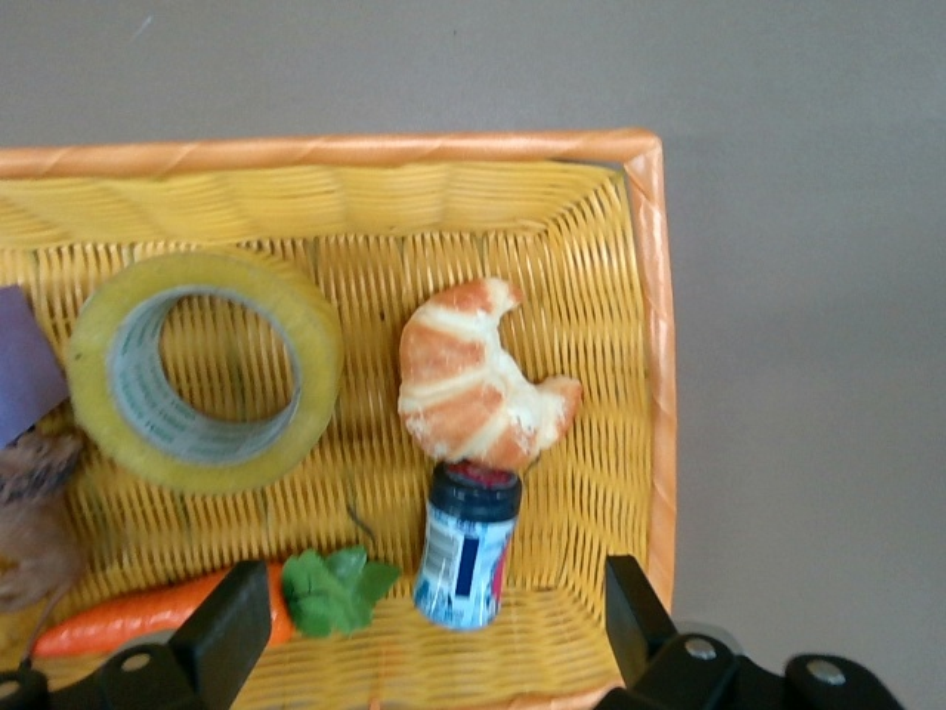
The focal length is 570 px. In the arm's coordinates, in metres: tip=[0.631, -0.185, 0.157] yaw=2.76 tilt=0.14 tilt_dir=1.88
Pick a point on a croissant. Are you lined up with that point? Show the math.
Croissant: at (467, 406)
Going straight down, the gripper lands at: (430, 432)
Gap right in the picture ~ 0.017 m
Gap up in the picture ~ 0.013 m
Picture right, in the arm's axes = (cos(yaw), sin(yaw)) = (cos(2.76), sin(2.76)) = (-0.928, 0.372)
Picture up, in the arm's axes = (-sin(yaw), cos(yaw)) = (-0.372, -0.928)
Move = gap right * picture right + gap up * picture up = 0.017 * (-0.928, 0.372) + 0.013 * (-0.372, -0.928) = (-0.021, -0.006) m
Target = tip + move = (0.631, -0.185) + (-0.021, -0.006) = (0.610, -0.191) m
Length of the move = sqrt((-0.021)**2 + (-0.006)**2) = 0.022 m
Lined up (within 0.02 m)? 0.022 >= 0.02, so no
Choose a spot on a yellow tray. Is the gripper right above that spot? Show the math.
Yellow tray: at (389, 218)
Going straight down, the gripper lands at: (430, 432)
Gap right in the picture ~ -0.016 m
Gap up in the picture ~ 0.099 m
Picture right, in the arm's axes = (cos(yaw), sin(yaw)) = (cos(2.76), sin(2.76)) = (-0.928, 0.372)
Picture up, in the arm's axes = (-sin(yaw), cos(yaw)) = (-0.372, -0.928)
Move = gap right * picture right + gap up * picture up = -0.016 * (-0.928, 0.372) + 0.099 * (-0.372, -0.928) = (-0.022, -0.098) m
Target = tip + move = (0.631, -0.185) + (-0.022, -0.098) = (0.609, -0.283) m
Length of the move = sqrt((-0.022)**2 + (-0.098)**2) = 0.100 m
Lined up (within 0.02 m)? 0.100 >= 0.02, so no
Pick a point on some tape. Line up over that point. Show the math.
Tape: at (126, 403)
Going straight down, the gripper lands at: (430, 432)
Gap right in the picture ~ -0.134 m
Gap up in the picture ~ 0.020 m
Picture right, in the arm's axes = (cos(yaw), sin(yaw)) = (cos(2.76), sin(2.76)) = (-0.928, 0.372)
Picture up, in the arm's axes = (-sin(yaw), cos(yaw)) = (-0.372, -0.928)
Move = gap right * picture right + gap up * picture up = -0.134 * (-0.928, 0.372) + 0.020 * (-0.372, -0.928) = (0.117, -0.068) m
Target = tip + move = (0.631, -0.185) + (0.117, -0.068) = (0.748, -0.253) m
Length of the move = sqrt(0.117**2 + (-0.068)**2) = 0.135 m
Lined up before moving (within 0.02 m)? 0.135 >= 0.02, so no
